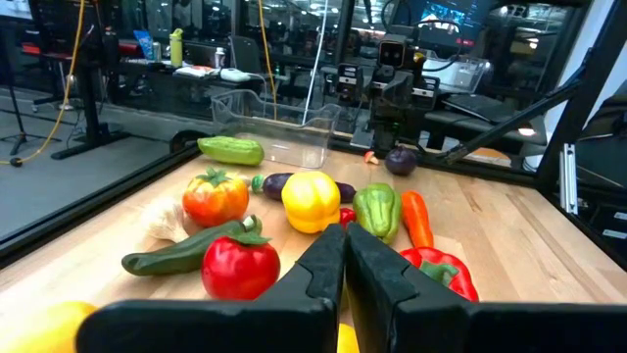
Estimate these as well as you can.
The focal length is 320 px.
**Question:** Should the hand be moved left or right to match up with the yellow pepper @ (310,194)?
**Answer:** Looks like left.

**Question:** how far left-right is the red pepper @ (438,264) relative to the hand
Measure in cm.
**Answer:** About 9.7 cm right.

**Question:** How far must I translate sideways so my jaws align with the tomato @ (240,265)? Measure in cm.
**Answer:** Probably 7.8 cm left.

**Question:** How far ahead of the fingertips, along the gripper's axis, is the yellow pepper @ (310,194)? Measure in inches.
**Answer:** I'd say 11.0 in.

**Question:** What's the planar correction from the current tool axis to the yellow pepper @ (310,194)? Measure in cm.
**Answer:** It's 1.9 cm left and 10.1 cm down.

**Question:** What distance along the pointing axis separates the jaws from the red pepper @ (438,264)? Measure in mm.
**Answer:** Around 140 mm forward.

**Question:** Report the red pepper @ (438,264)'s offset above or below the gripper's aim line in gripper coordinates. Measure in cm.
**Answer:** It's 10.9 cm down.

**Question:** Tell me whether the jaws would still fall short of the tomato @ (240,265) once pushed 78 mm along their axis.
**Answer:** yes

